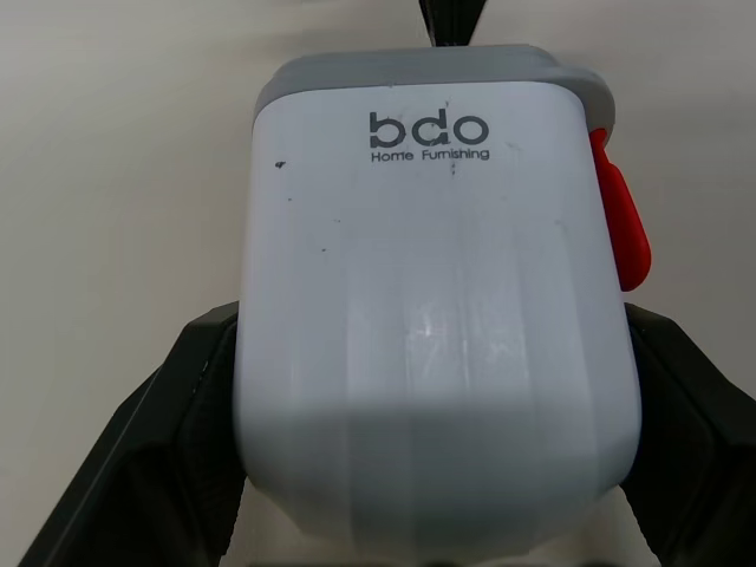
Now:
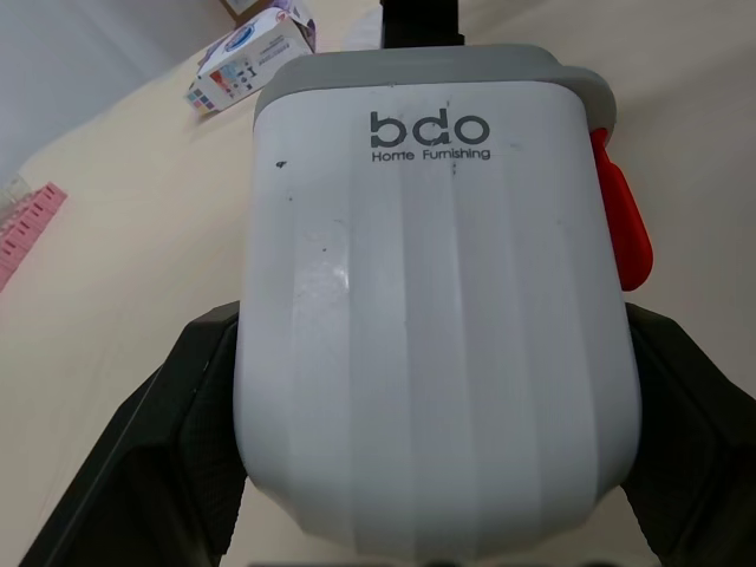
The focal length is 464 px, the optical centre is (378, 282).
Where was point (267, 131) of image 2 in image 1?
moved
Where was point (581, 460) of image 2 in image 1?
moved
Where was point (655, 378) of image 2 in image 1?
on the gripper
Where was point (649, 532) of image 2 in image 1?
on the gripper
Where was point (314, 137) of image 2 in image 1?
moved
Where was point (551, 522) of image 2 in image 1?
on the gripper
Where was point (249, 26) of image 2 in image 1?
out of view
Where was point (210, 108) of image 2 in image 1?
out of view
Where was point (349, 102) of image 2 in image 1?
moved
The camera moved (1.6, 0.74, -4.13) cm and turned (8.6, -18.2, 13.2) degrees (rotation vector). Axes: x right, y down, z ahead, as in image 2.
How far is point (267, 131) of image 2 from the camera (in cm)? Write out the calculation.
Match in image 1: it moved, so can't triangulate
Estimated depth ~ 8.3 cm
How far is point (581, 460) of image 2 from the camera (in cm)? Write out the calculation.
Match in image 1: it moved, so can't triangulate
Estimated depth ~ 6.2 cm
